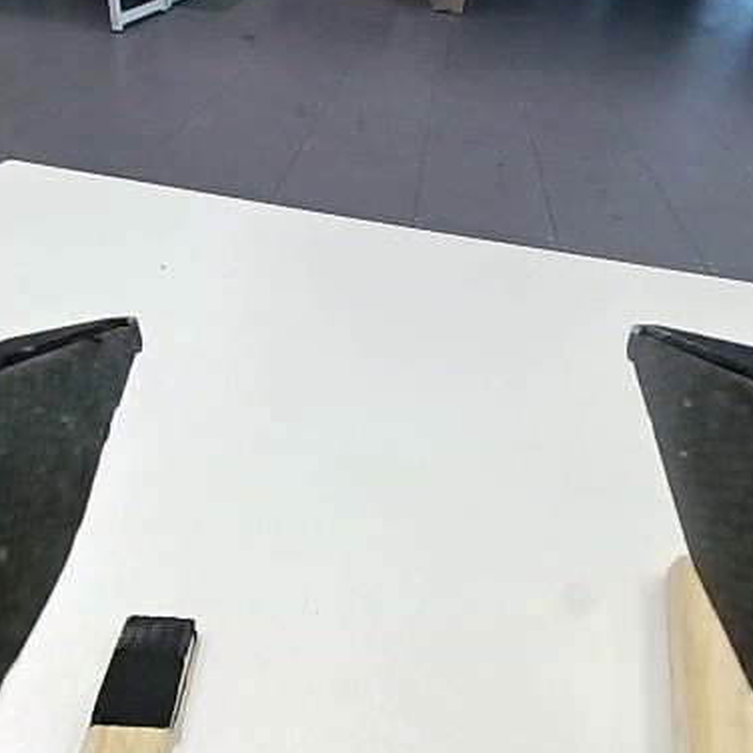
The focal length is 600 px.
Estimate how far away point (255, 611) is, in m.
0.235
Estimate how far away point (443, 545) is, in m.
0.266
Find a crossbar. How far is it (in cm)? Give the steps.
Pixel: (143, 677)
Edges: (102, 681), (182, 699)
Apparent span = √((182 - 102)² + (699 - 681)²) = 82 px
Actual span ≈ 2.7 cm
Distance from the camera = focal length · actual span / apparent span = 600 · 2.7 / 82 = 19.8 cm
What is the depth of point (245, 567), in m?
0.248
